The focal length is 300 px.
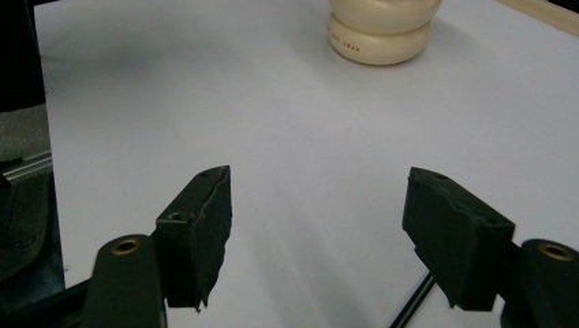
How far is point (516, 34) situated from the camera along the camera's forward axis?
1.029ft

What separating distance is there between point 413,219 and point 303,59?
246 mm

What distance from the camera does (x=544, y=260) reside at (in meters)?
0.06

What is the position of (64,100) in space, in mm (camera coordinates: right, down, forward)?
(-219, -62, 287)

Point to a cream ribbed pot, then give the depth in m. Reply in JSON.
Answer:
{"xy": [378, 30], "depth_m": 0.259}

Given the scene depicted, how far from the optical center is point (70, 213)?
21.2 centimetres

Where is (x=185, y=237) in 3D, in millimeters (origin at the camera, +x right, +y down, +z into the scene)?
(-24, 17, 68)

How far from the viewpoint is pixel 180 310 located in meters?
0.17

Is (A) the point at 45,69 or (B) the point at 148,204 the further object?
(A) the point at 45,69

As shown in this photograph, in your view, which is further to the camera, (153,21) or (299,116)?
(153,21)

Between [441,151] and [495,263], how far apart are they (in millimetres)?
173

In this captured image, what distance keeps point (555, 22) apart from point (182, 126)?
0.45 metres

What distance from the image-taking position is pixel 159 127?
0.26 m

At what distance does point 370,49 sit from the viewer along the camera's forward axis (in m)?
0.27

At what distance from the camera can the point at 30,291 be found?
252 millimetres

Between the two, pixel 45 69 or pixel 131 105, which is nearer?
pixel 131 105

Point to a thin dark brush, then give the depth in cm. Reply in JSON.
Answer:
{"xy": [413, 308], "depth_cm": 16.1}

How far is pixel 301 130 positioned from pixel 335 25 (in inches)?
4.64

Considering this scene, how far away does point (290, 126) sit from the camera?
250 millimetres
